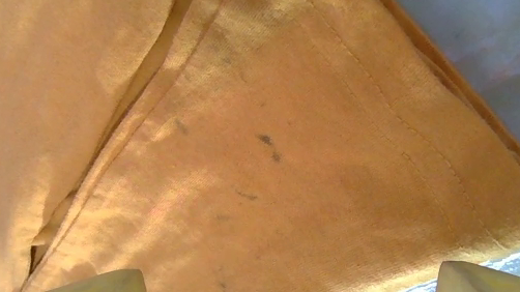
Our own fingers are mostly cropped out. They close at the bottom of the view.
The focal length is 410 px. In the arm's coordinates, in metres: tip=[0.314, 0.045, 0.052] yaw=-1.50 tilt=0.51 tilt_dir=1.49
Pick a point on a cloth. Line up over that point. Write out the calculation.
Cloth: pixel (196, 100)
Spot straight below the gripper: (347, 208)
Offset right in the image: about -0.056 m
Offset up in the image: about 0.027 m
Image right, in the arm's axes = (cos(yaw), sin(yaw)) = (cos(-1.50), sin(-1.50)) = (0.071, -0.997)
Image up, in the arm's axes = (-sin(yaw), cos(yaw)) = (0.997, 0.071)
Move = offset right * image right + offset up * image up = -0.056 * (0.071, -0.997) + 0.027 * (0.997, 0.071) = (0.023, 0.058) m
Goal = tip + move = (0.314, 0.045) + (0.023, 0.058) = (0.337, 0.103) m
Length of the move = sqrt(0.023^2 + 0.058^2) = 0.062 m
Lined up already (within 0.02 m)? 0.062 >= 0.02, so no
